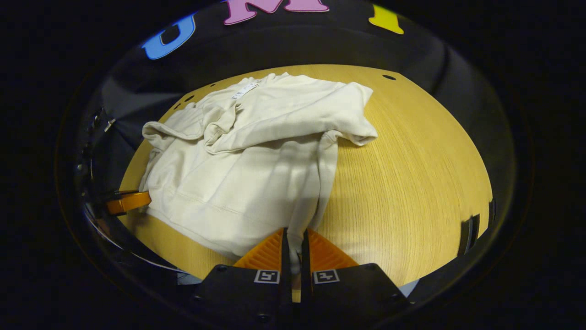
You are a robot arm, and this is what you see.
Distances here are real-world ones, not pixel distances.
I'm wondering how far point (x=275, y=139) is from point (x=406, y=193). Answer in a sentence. From point (x=406, y=193) to point (x=275, y=139) it is 198 mm.
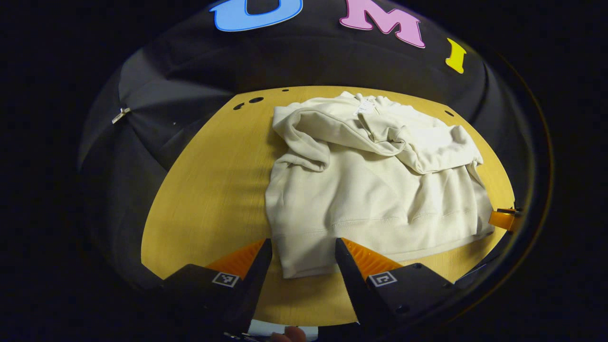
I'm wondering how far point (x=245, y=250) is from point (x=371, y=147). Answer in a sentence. From point (x=371, y=147) to point (x=245, y=250) it is 216 mm.
